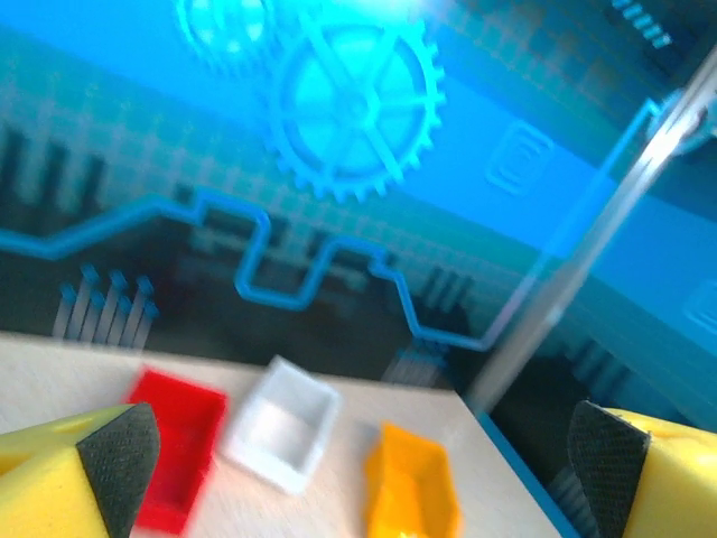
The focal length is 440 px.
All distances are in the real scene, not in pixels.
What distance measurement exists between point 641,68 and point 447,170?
0.421 metres

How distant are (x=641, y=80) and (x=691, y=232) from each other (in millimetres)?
300

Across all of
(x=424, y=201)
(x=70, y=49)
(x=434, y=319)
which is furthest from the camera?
(x=434, y=319)

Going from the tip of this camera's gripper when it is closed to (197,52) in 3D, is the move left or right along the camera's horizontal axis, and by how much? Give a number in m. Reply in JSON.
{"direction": "left", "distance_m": 0.204}

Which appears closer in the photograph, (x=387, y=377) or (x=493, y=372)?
(x=387, y=377)

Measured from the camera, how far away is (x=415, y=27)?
0.622m

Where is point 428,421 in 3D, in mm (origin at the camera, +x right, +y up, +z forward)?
(143, -314, 889)

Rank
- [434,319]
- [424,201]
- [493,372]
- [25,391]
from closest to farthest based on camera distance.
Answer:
[25,391] → [424,201] → [434,319] → [493,372]

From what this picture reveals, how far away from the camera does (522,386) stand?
3.355 ft

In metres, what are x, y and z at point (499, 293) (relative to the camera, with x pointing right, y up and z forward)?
(0.310, -0.054, 0.959)

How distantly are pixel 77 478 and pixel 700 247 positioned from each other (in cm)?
97.8

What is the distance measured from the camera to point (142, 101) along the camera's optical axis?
21.72 inches

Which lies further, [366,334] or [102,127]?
[366,334]

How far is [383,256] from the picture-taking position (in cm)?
80.2

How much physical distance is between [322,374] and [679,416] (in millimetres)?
641

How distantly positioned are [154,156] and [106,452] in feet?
1.939

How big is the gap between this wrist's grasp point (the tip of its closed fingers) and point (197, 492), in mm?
455

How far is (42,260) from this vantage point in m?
0.594

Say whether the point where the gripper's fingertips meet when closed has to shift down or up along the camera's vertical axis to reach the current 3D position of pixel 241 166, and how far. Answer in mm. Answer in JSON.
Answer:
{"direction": "up", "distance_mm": 183}

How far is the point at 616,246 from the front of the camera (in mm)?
914

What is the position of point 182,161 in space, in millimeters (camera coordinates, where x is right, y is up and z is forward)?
(-245, 148, 603)

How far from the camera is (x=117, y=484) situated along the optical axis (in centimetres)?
7.9

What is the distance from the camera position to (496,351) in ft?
3.446

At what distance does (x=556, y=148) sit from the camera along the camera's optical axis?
0.819 meters

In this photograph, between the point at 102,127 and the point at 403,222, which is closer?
the point at 102,127

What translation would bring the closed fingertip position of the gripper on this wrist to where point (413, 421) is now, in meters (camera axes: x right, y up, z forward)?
(0.109, -0.272, 0.774)

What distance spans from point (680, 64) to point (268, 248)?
2.787 feet
